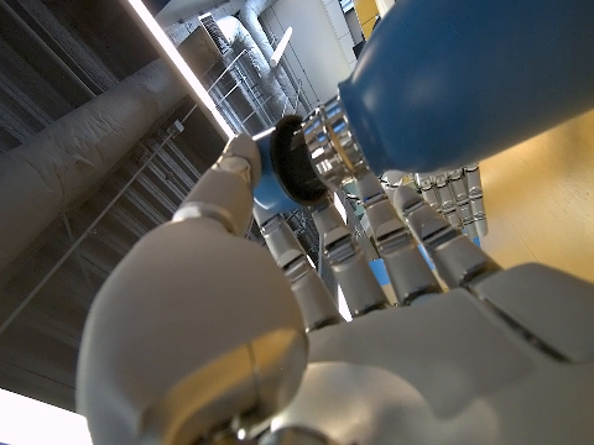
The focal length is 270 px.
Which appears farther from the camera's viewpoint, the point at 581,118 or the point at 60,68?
the point at 60,68

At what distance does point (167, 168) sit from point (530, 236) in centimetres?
396.4

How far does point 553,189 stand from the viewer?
0.453m

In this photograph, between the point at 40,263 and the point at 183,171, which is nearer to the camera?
the point at 40,263

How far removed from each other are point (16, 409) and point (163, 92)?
99.86 inches

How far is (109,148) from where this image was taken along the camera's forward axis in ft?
6.801

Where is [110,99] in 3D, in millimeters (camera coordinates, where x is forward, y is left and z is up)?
(2255, 1481, 896)

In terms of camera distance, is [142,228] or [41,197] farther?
[142,228]

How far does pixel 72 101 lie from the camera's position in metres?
2.798

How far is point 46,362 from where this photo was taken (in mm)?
2090

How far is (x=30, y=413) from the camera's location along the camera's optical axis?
106.9 centimetres

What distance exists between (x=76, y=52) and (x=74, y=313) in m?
2.307

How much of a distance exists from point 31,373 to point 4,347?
0.251 meters

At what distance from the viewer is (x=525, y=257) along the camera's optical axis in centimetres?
68.0

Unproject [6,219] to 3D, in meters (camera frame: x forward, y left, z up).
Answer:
(1.402, 1.454, 0.012)

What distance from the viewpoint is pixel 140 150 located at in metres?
3.293

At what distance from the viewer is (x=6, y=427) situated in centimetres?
100.4
